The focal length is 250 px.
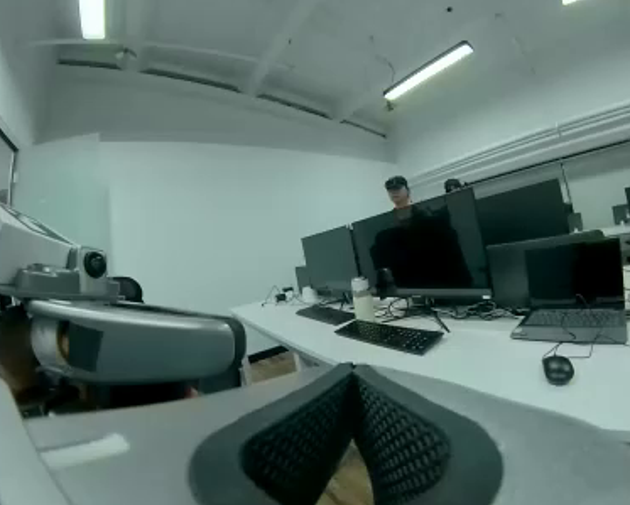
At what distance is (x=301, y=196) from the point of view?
10.891 ft

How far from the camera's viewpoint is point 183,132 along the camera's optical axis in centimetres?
265.3

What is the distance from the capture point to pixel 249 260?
2.88 m

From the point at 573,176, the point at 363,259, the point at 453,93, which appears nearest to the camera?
the point at 363,259

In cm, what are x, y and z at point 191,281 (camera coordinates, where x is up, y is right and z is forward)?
(-29.5, -126.6, 254.4)

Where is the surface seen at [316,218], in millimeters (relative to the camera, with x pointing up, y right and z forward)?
(452, 18, 3399)

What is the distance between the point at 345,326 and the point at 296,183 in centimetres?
261.5

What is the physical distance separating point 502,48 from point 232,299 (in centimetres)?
437.2

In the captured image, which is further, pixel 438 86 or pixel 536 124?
pixel 438 86

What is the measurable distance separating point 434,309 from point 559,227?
0.61m

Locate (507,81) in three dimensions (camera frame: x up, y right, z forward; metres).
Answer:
(2.217, 2.407, 2.322)

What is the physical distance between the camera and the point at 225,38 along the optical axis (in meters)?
2.21

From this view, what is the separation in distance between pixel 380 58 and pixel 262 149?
6.222 feet

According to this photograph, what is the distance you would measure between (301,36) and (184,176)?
6.545 feet

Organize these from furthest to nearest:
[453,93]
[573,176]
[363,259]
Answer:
[453,93], [573,176], [363,259]

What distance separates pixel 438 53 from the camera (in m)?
2.28

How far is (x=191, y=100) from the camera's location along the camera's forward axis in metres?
2.73

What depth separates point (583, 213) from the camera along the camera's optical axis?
212.3cm

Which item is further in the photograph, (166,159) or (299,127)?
(299,127)

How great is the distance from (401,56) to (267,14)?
1675mm

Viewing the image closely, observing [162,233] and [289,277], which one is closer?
[162,233]

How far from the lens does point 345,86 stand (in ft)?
10.64

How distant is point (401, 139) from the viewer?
4.01m
